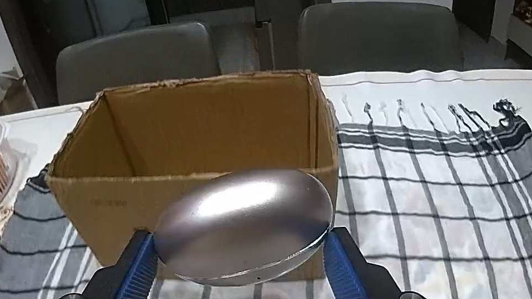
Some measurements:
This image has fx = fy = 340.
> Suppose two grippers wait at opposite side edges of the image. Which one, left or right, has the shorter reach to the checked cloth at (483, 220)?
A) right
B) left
A) right
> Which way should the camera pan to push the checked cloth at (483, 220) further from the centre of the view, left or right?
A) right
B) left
B) left
